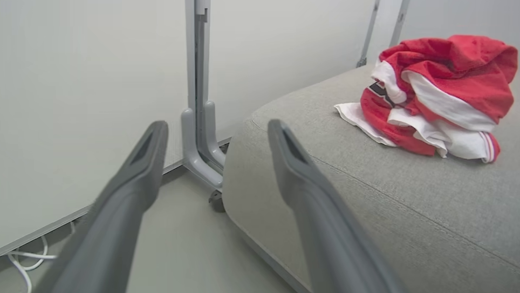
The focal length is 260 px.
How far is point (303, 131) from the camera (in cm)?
44.0
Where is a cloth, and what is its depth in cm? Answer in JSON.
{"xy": [432, 107], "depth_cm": 34.3}
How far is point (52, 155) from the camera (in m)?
0.533
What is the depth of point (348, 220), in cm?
6.2
